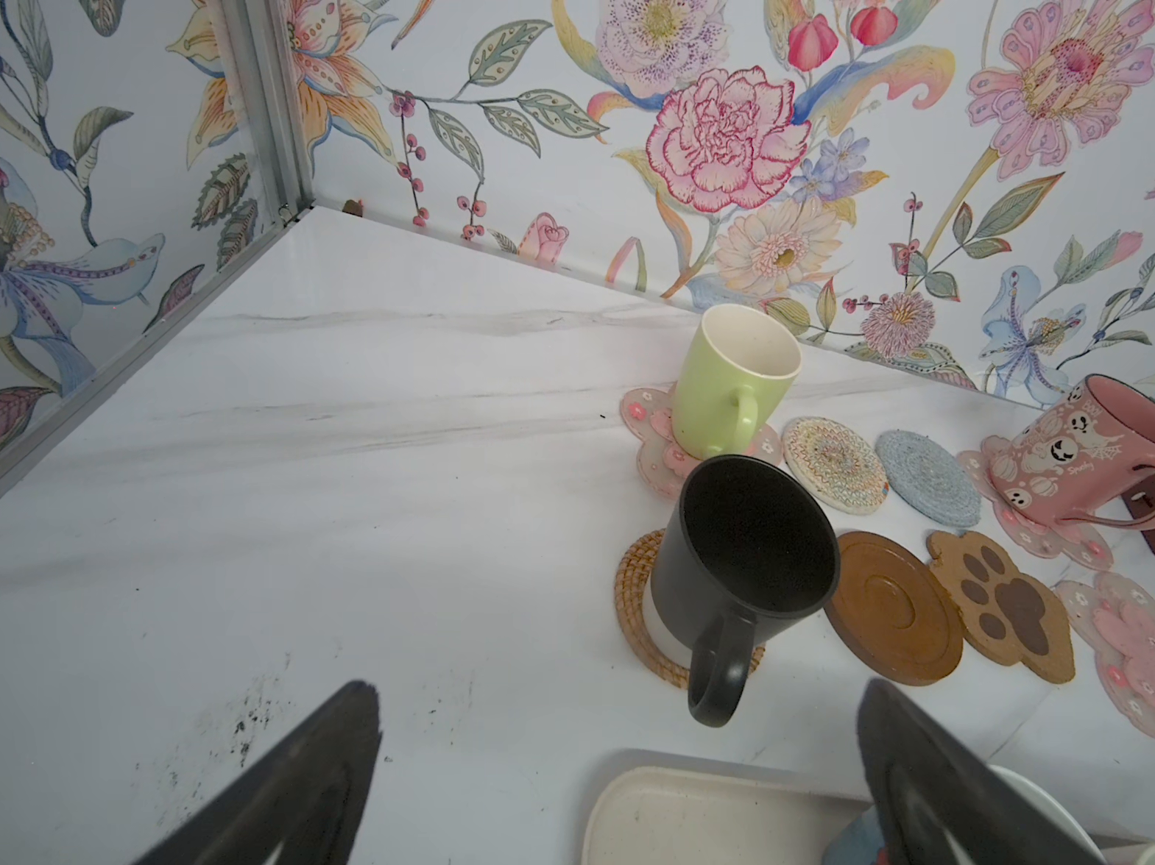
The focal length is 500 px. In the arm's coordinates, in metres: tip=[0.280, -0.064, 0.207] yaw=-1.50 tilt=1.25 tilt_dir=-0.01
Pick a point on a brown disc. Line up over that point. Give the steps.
Brown disc: at (893, 614)
Going straight down, the gripper lands at: (509, 855)
Offset right in the image ≈ 0.262 m
Offset up in the image ≈ 0.134 m
Image right, in the arm's axes = (cos(yaw), sin(yaw)) = (cos(-1.50), sin(-1.50)) = (0.071, -0.997)
Image up, in the arm's axes = (-sin(yaw), cos(yaw)) = (0.997, 0.071)
Move = offset right * image right + offset up * image up = 0.262 * (0.071, -0.997) + 0.134 * (0.997, 0.071) = (0.152, -0.252) m
New position = tip + move = (0.280, -0.064) + (0.152, -0.252) = (0.432, -0.316) m
Length of the move = sqrt(0.152^2 + (-0.252)^2) = 0.294 m
Lined up to begin with (within 0.02 m)? 0.294 >= 0.02, so no
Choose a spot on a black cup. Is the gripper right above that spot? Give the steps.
Black cup: at (775, 543)
Going straight down, the gripper lands at: (509, 855)
Offset right in the image ≈ 0.130 m
Offset up in the image ≈ 0.130 m
Image right, in the arm's axes = (cos(yaw), sin(yaw)) = (cos(-1.50), sin(-1.50)) = (0.071, -0.997)
Image up, in the arm's axes = (-sin(yaw), cos(yaw)) = (0.997, 0.071)
Move = offset right * image right + offset up * image up = 0.130 * (0.071, -0.997) + 0.130 * (0.997, 0.071) = (0.139, -0.120) m
New position = tip + move = (0.280, -0.064) + (0.139, -0.120) = (0.419, -0.184) m
Length of the move = sqrt(0.139^2 + (-0.120)^2) = 0.184 m
Lined up (within 0.02 m)? 0.184 >= 0.02, so no
